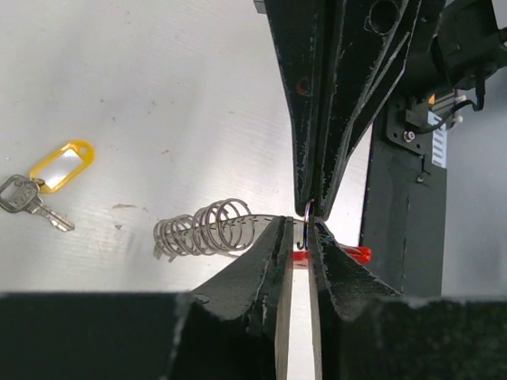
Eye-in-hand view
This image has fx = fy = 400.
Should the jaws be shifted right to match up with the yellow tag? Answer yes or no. No
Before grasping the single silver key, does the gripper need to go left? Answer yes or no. Yes
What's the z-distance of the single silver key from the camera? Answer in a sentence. The camera is separated from the single silver key by 27.0 centimetres.
